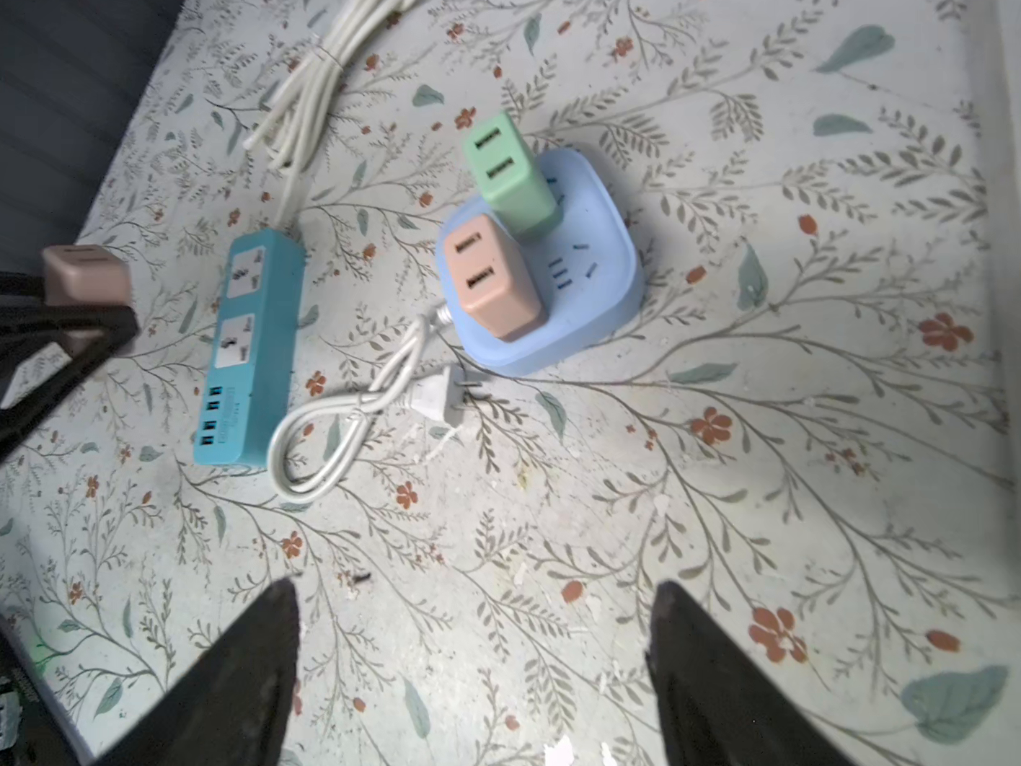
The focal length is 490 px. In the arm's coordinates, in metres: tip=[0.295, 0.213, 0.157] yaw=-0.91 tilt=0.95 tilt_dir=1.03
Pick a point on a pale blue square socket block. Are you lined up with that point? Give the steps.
Pale blue square socket block: pixel (583, 261)
Spot straight below the gripper: (618, 570)
Offset right in the picture ≈ 0.006 m (as if seen from straight overhead; perspective puts the point's pixel left of the landing spot)
Offset up in the picture ≈ 0.128 m
Picture right, in the arm's axes = (cos(yaw), sin(yaw)) = (cos(-0.91), sin(-0.91)) = (0.614, -0.790)
Picture up, in the arm's axes = (-sin(yaw), cos(yaw)) = (0.790, 0.614)
Move = offset right * picture right + offset up * picture up = 0.006 * (0.614, -0.790) + 0.128 * (0.790, 0.614) = (0.105, 0.074) m
Goal = tip + move = (0.295, 0.213) + (0.105, 0.074) = (0.400, 0.287) m
Distance to move = sqrt(0.105^2 + 0.074^2) = 0.128 m
Lined up (within 0.02 m)? 0.128 >= 0.02, so no
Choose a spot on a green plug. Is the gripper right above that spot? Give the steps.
Green plug: pixel (516, 192)
Spot straight below the gripper: (618, 570)
Offset right in the picture ≈ -0.012 m
Offset up in the picture ≈ 0.145 m
Picture right, in the arm's axes = (cos(yaw), sin(yaw)) = (cos(-0.91), sin(-0.91)) = (0.614, -0.790)
Picture up, in the arm's axes = (-sin(yaw), cos(yaw)) = (0.790, 0.614)
Move = offset right * picture right + offset up * picture up = -0.012 * (0.614, -0.790) + 0.145 * (0.790, 0.614) = (0.107, 0.099) m
Goal = tip + move = (0.295, 0.213) + (0.107, 0.099) = (0.402, 0.312) m
Distance to move = sqrt(0.107^2 + 0.099^2) = 0.146 m
Lined up (within 0.02 m)? 0.146 >= 0.02, so no
